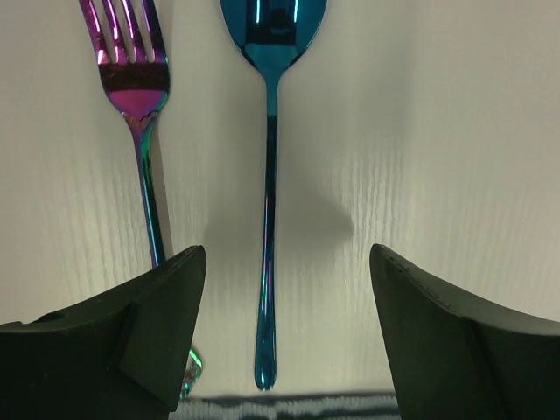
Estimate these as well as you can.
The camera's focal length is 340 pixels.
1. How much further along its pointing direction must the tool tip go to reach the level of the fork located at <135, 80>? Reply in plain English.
About 40 mm.
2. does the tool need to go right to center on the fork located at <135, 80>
no
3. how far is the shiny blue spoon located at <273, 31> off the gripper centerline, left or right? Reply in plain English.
I'd say 6 mm left.
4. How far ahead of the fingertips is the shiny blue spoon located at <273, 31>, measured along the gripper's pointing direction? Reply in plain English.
52 mm along the approach axis.
